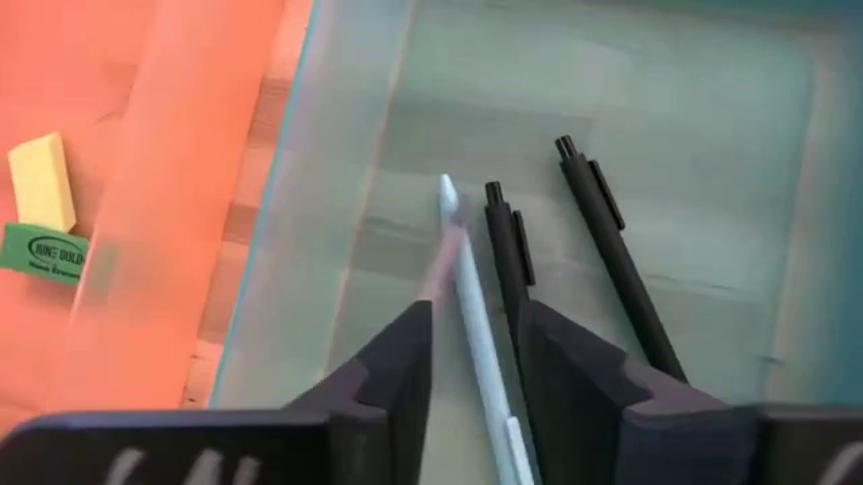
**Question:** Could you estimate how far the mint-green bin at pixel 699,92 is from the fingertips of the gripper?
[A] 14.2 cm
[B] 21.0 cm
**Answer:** [A] 14.2 cm

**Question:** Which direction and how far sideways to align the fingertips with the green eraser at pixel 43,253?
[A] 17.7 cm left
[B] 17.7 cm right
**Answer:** [A] 17.7 cm left

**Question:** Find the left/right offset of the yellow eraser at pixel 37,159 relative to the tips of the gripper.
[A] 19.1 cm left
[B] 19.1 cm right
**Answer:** [A] 19.1 cm left

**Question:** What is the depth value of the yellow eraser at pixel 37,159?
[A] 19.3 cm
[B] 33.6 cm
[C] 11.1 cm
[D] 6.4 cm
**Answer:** [A] 19.3 cm

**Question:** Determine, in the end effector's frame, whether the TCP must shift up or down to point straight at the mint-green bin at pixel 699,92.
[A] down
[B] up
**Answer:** [B] up

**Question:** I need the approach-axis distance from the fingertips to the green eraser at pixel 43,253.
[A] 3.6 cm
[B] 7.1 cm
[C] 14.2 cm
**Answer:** [B] 7.1 cm

